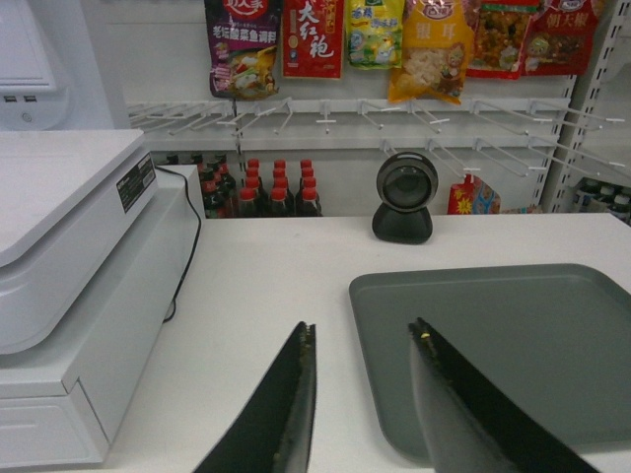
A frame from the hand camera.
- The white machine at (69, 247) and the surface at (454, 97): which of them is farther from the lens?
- It's the surface at (454, 97).
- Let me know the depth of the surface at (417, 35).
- Roughly 35.8 in from the viewpoint.
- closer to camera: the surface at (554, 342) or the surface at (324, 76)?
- It looks like the surface at (554, 342) is nearer.
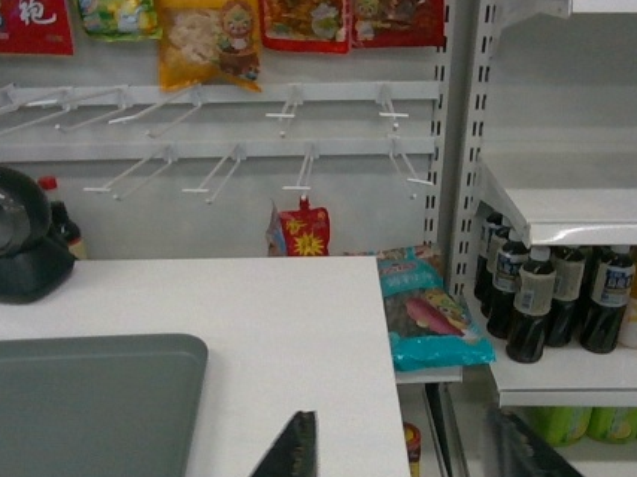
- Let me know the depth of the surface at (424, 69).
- Roughly 41.8 in from the viewpoint.
